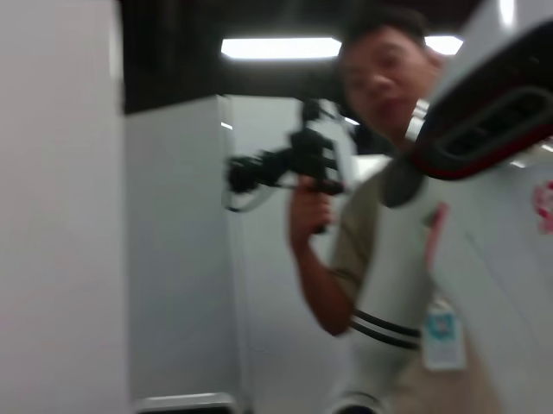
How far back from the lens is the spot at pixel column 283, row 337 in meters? Around 1.32 m.
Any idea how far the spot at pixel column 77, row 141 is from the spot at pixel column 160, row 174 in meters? The distance is about 0.60 m.
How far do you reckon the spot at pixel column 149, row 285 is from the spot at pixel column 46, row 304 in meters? roughly 0.62 m
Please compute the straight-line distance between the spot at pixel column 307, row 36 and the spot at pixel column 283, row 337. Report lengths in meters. roughly 3.04 m
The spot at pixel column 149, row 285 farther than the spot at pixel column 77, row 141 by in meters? I'd say 0.55 m.
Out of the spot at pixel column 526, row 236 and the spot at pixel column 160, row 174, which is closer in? The spot at pixel column 526, row 236 is closest.
